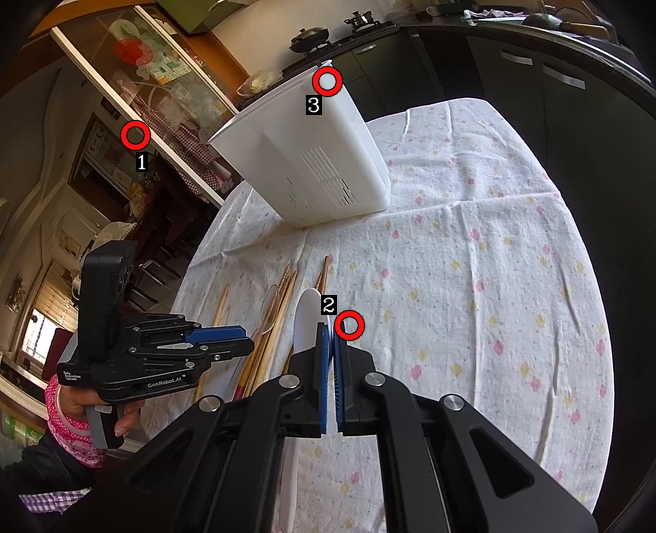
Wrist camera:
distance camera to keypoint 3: 15.7 centimeters
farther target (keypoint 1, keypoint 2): keypoint 1
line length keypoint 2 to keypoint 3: 20.1 centimeters
